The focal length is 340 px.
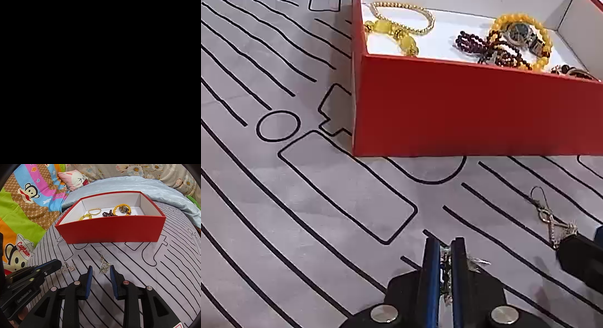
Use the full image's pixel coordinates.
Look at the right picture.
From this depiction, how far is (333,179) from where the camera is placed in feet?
0.566

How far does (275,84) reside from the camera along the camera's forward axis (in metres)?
0.207

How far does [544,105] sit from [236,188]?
0.165 meters

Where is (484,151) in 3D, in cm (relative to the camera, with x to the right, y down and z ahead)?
(4.8, -0.7, 19.4)

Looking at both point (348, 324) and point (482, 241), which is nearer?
point (348, 324)

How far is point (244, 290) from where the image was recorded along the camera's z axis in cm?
13.1

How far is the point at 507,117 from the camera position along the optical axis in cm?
17.0

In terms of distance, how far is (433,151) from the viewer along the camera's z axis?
0.618ft

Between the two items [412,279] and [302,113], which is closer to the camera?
[412,279]

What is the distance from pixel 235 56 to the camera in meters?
0.217

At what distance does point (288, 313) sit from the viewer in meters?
0.129

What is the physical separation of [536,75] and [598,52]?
18.7 centimetres

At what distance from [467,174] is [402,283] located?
10.3cm

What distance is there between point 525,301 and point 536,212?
5.5 centimetres

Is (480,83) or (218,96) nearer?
(480,83)

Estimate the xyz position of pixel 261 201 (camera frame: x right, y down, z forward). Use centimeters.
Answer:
(-7.0, 1.8, 15.8)

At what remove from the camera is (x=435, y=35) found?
0.271 meters
